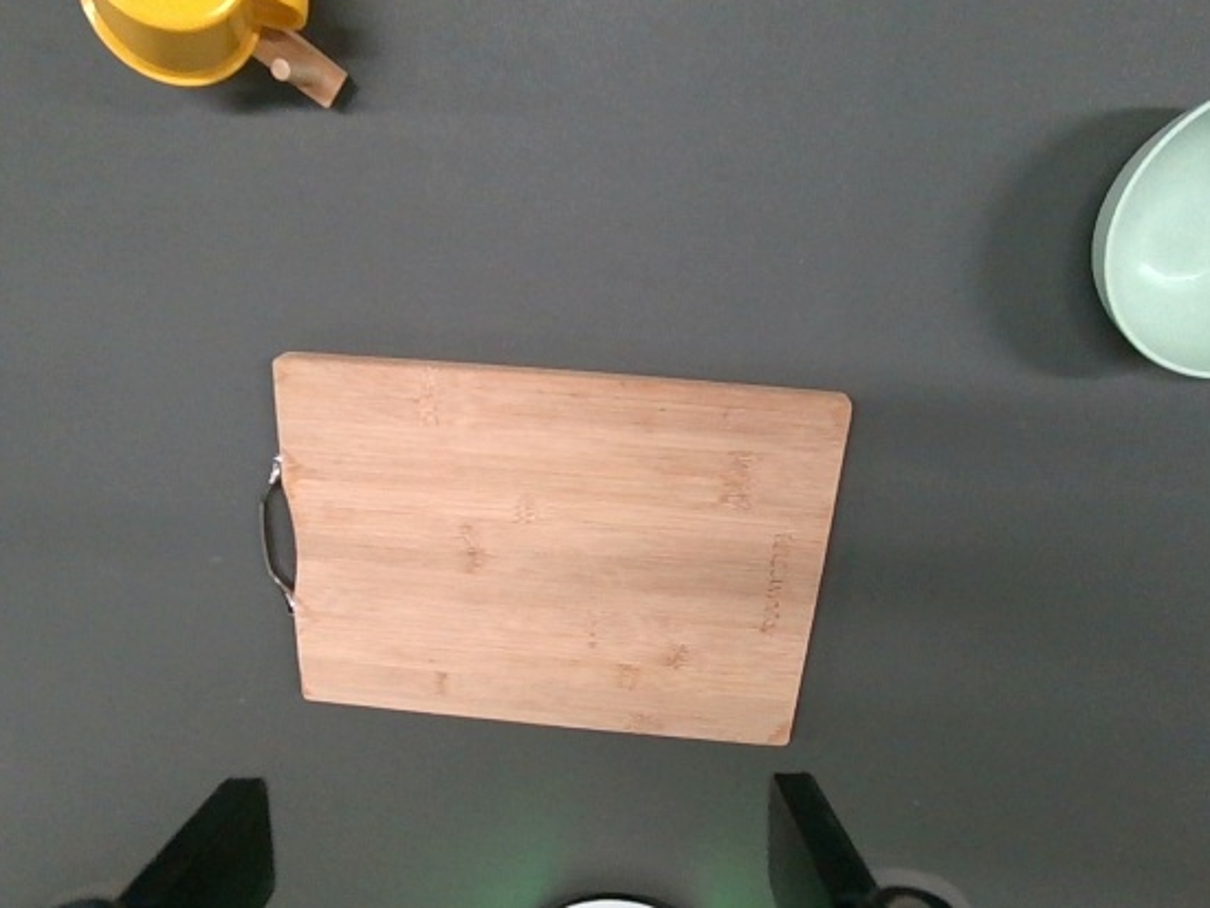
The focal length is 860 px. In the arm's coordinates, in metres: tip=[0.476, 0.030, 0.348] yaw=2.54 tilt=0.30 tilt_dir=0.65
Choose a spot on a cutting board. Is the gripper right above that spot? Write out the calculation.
Cutting board: pixel (557, 548)
Going straight down, the gripper lands at: (613, 399)
Offset right in the image ≈ -0.035 m
Offset up in the image ≈ -0.093 m
Image right, in the arm's axes = (cos(yaw), sin(yaw)) = (cos(2.54), sin(2.54)) = (-0.824, 0.566)
Image up, in the arm's axes = (-sin(yaw), cos(yaw)) = (-0.566, -0.824)
Move = offset right * image right + offset up * image up = -0.035 * (-0.824, 0.566) + (-0.093) * (-0.566, -0.824) = (0.081, 0.057) m
Target = tip + move = (0.476, 0.030) + (0.081, 0.057) = (0.557, 0.087) m
Length of the move = sqrt(0.081^2 + 0.057^2) = 0.099 m
Lined up (within 0.02 m)? 0.099 >= 0.02, so no
